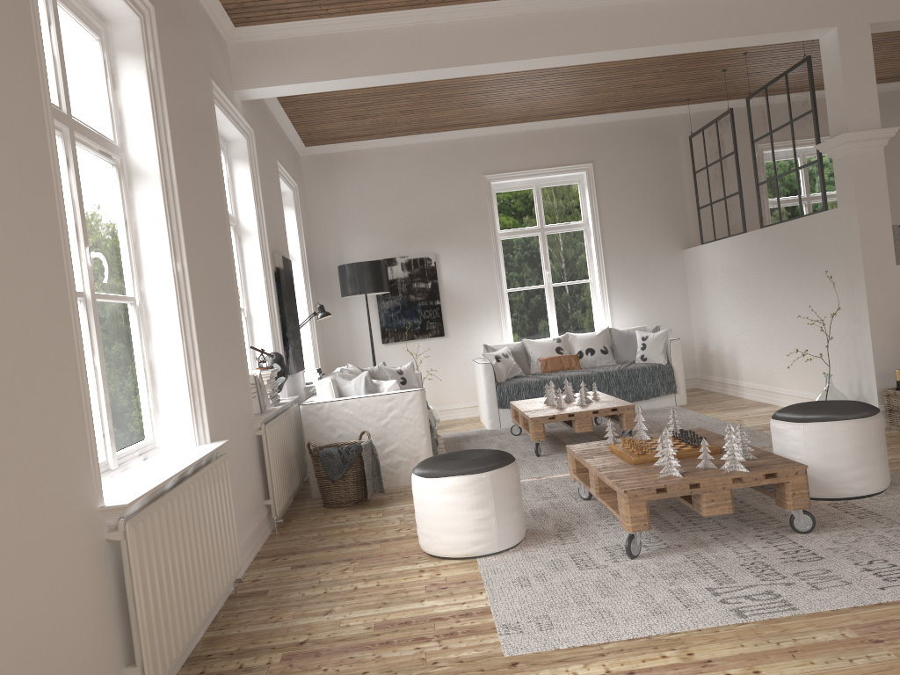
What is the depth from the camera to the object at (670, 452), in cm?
335.0
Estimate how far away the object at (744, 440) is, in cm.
349.2
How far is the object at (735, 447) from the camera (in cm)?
329.5
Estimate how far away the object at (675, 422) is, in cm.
423.7
